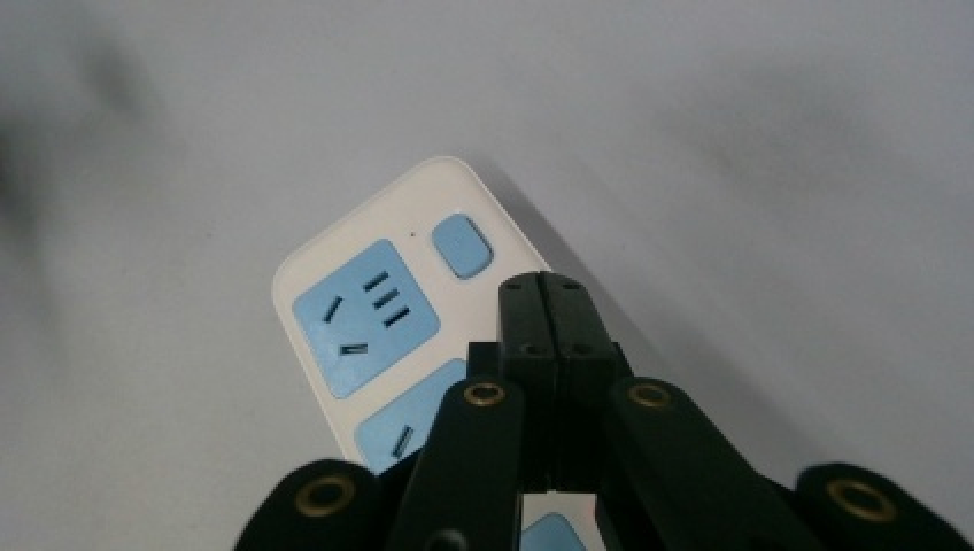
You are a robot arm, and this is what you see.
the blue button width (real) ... 1.2cm
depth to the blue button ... 13.6cm
